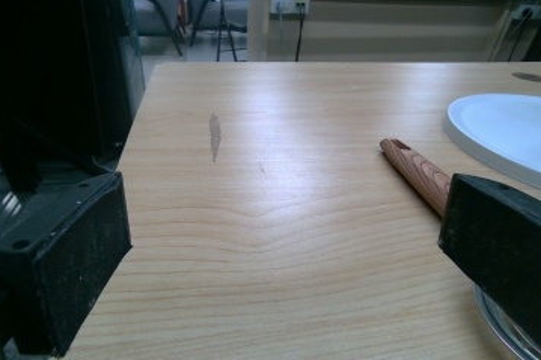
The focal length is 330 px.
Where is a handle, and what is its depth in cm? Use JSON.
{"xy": [427, 176], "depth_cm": 21.3}
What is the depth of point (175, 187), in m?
0.220
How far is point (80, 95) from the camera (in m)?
1.251
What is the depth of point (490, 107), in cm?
33.6
